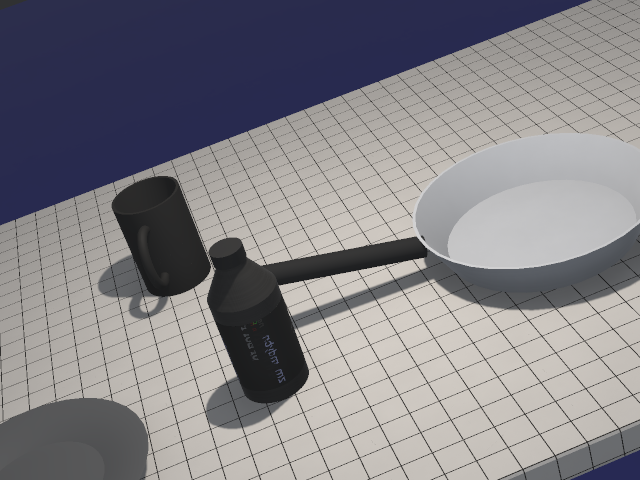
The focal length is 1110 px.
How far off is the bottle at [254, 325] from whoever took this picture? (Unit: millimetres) 953 mm
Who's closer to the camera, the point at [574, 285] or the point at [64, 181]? the point at [574, 285]
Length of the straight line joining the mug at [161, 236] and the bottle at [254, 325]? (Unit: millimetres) 243 mm
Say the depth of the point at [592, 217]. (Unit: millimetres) 1095 mm
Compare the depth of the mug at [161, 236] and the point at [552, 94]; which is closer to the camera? the mug at [161, 236]
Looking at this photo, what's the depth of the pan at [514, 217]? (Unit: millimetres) 1133 mm
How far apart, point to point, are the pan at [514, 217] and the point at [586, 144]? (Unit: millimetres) 110 mm
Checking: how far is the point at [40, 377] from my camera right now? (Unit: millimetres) 1133 mm
